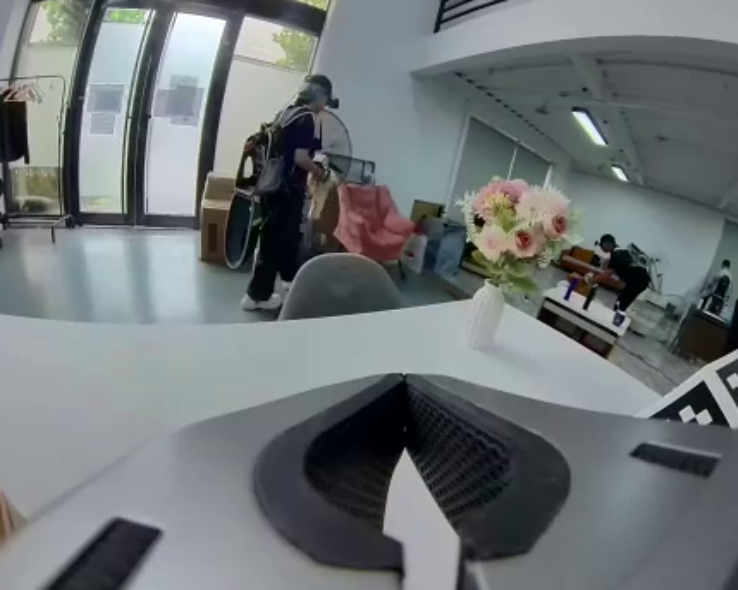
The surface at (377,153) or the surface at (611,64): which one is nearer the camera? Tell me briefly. Closer: the surface at (611,64)
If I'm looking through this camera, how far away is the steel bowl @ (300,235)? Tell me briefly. I'd need a view that shows the steel bowl, and this one doesn't.
